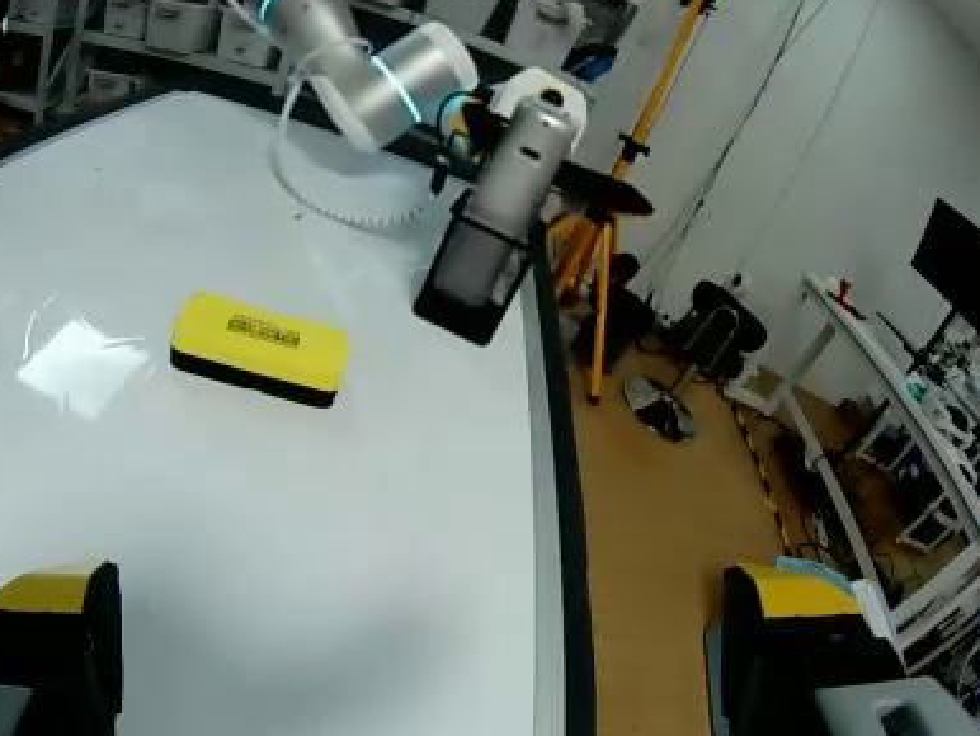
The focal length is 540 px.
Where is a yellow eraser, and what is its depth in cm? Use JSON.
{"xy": [224, 341], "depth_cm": 30.8}
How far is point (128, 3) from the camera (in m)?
1.77
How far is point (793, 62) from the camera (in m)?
1.94
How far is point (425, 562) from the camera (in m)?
0.27
